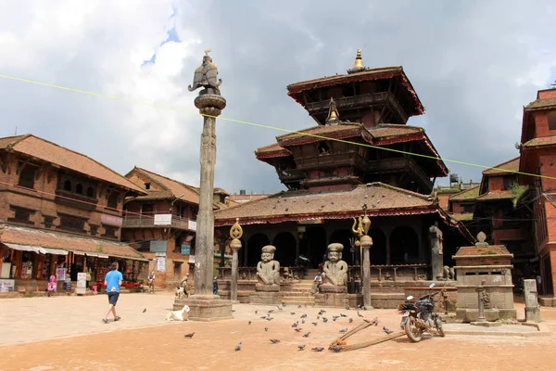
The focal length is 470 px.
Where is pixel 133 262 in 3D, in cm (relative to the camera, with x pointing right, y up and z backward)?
(-1374, -729, -4472)

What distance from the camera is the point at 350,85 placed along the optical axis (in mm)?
33594

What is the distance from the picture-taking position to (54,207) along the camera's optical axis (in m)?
36.9

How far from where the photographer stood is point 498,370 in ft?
23.5

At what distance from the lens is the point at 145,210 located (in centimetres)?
4950

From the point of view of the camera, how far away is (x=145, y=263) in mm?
46469

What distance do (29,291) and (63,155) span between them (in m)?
13.6

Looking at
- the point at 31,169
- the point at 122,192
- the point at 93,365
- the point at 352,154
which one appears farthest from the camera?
the point at 122,192

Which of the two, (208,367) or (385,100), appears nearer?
(208,367)

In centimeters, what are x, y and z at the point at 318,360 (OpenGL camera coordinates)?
(70, -301, -809)

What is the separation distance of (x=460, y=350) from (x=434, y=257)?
1428 cm

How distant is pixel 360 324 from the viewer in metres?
13.1

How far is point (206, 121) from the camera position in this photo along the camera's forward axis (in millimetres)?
16859

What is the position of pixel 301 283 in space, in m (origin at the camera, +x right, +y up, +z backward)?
(1.27, -5.27, -25.25)

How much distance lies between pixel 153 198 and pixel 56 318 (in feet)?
112

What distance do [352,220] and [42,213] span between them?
78.9 feet

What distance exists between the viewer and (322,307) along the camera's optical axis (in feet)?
69.3

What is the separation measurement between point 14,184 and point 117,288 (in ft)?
77.9

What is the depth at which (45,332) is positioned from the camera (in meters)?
11.2

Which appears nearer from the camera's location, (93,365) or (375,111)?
(93,365)

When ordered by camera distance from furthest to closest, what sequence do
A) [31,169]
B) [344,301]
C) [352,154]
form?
[31,169] → [352,154] → [344,301]

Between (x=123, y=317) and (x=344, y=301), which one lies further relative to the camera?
(x=344, y=301)

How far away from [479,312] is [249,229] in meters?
18.1
